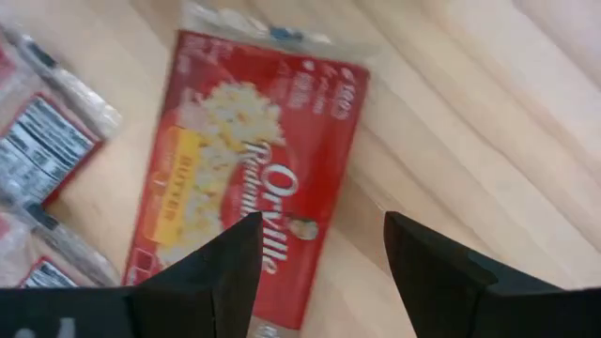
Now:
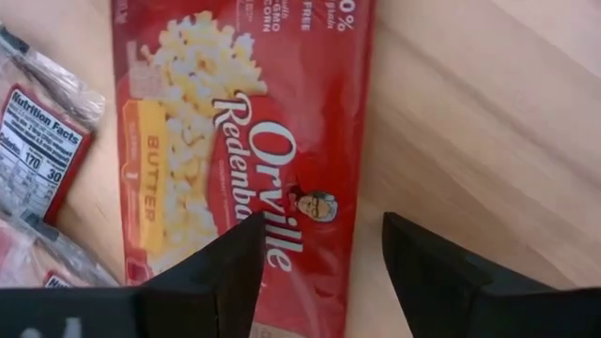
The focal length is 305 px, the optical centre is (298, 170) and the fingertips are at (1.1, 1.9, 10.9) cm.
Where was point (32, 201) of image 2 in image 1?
[28, 193]
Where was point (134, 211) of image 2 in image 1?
[154, 210]
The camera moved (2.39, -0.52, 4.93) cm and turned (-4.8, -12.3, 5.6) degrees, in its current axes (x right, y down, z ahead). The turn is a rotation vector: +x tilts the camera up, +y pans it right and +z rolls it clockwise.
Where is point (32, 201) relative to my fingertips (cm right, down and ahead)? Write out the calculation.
Match in image 1: (28, 193)
Lens distortion: small
With the camera's turn undone = (28, 193) rotated by (4.8, 12.3, -5.6) degrees = (130, 185)
Parallax in x = 130 - 32 = 98 px
Pixels from centre = 130 - 298 = -168 px
Depth = (focal length * move right - pixels from centre * move ahead) / parallax = (305 * 2.39 - (-168) * 4.93) / 98 = (728.95 - (-828.24)) / 98 = 1557.19 / 98 = 15.9 cm
Right of the camera: about -14.1 cm
Down from the camera: about 1.6 cm
Offset = (right, down, depth) - fingertips = (-14.1, 1.6, 15.9) - (1.1, 1.9, 10.9) = (-15.2, -0.3, 5.0) cm
Would the fingertips close on that exact spot? no
